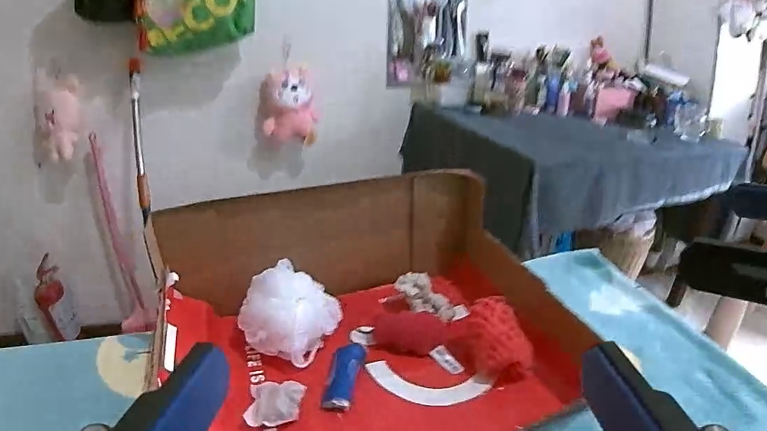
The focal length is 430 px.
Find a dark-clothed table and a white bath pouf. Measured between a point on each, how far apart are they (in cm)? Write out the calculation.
Dark-clothed table: pixel (578, 158), depth ~ 94.7 cm
White bath pouf: pixel (288, 315), depth ~ 37.2 cm
Gap across the image ~ 56.8 cm
Depth gap = 94.7 - 37.2 = 57.5 cm
Straight-line distance = sqrt(gap across the image**2 + depth gap**2) = sqrt(56.8**2 + 57.5**2) = 80.8 cm
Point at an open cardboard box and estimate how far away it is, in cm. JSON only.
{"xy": [320, 228], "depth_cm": 44.8}
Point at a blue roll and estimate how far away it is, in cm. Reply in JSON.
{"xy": [344, 374], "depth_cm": 35.6}
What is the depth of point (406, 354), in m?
0.41
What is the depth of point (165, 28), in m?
0.90
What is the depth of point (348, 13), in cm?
123.6
